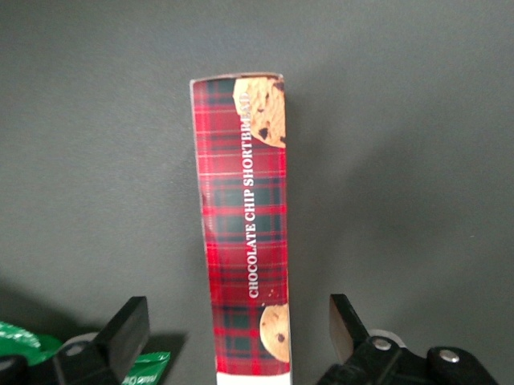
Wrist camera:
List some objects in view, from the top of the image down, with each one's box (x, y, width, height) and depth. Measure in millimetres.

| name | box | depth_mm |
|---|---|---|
| red plaid cookie box | [190, 73, 101, 312] | 135 |
| green snack packet | [0, 322, 62, 44] | 216 |

